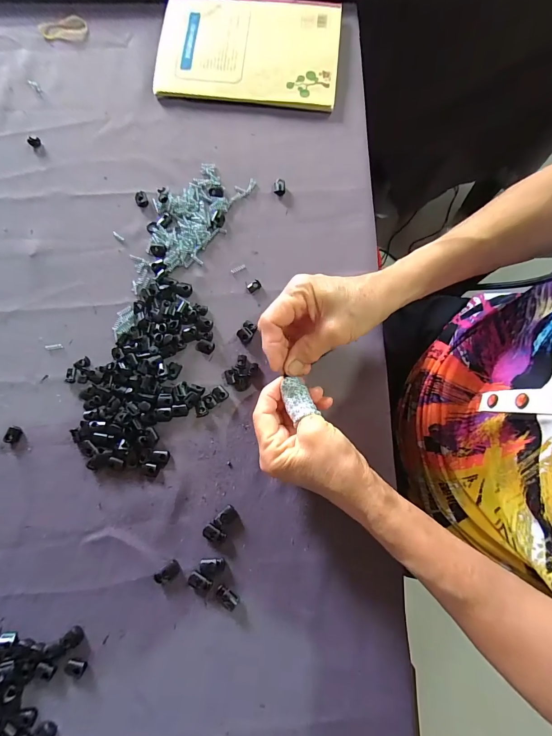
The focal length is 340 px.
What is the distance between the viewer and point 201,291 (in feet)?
1.126

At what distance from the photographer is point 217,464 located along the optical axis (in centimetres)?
31.4

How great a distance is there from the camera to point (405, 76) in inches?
20.26

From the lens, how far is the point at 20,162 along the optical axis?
37.7 centimetres

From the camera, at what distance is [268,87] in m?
0.379

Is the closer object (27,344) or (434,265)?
(434,265)

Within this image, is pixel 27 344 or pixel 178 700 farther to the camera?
pixel 27 344

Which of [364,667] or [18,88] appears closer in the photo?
[364,667]

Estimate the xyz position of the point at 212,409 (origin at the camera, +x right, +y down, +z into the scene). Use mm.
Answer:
(-60, 38, 322)

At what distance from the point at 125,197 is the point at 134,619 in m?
0.413

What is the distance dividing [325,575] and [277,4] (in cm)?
62.0

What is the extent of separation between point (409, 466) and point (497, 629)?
157 millimetres

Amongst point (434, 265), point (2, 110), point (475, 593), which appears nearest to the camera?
point (475, 593)

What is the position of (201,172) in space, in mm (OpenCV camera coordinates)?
(-83, -218, 369)

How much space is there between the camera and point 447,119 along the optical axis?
591 millimetres

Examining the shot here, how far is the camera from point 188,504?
306 mm

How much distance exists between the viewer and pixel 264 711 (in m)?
0.280

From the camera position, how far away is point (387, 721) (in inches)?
10.61

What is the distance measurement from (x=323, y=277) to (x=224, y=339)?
11.9cm

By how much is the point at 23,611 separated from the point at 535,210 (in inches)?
21.50

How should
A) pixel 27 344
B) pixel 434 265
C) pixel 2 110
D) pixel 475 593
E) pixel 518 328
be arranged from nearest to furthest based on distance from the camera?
1. pixel 475 593
2. pixel 434 265
3. pixel 518 328
4. pixel 27 344
5. pixel 2 110

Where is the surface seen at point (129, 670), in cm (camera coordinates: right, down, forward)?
(-12.2, 25.1, 28.6)

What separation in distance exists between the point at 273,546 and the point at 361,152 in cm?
41.4
